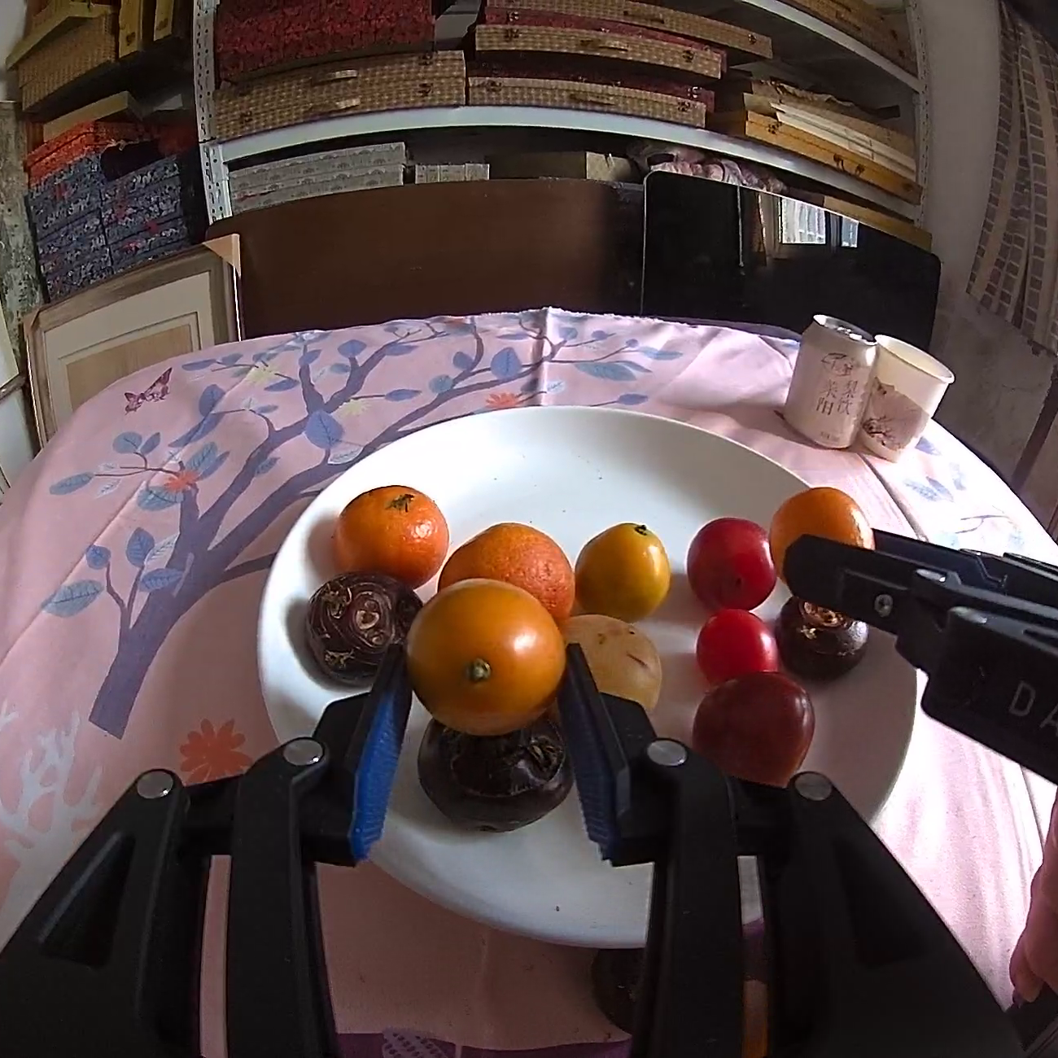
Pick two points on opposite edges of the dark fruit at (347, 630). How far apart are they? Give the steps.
Physical span ≈ 4.0 cm
Endpoints: (318, 667), (391, 577)
Span in the image = √((391 − 318)² + (667 − 577)²) = 116 px
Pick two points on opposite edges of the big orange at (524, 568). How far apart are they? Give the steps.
Physical span ≈ 4.1 cm
Endpoints: (456, 549), (574, 582)
Span in the image = √((574 − 456)² + (582 − 549)²) = 123 px
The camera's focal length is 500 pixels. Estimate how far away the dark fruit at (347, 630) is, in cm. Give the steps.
Depth = focal length × physical span / span in the image = 500 × 4.0 / 116 = 17.2 cm
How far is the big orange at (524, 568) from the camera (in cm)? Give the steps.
Depth = focal length × physical span / span in the image = 500 × 4.1 / 123 = 16.7 cm
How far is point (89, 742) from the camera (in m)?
0.149
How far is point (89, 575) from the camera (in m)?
0.219
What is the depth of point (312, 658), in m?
0.161
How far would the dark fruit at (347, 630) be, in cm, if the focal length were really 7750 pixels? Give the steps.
Depth = focal length × physical span / span in the image = 7750 × 4.0 / 116 = 267.2 cm
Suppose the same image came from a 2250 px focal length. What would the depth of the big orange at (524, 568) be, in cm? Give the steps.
Depth = focal length × physical span / span in the image = 2250 × 4.1 / 123 = 75.0 cm
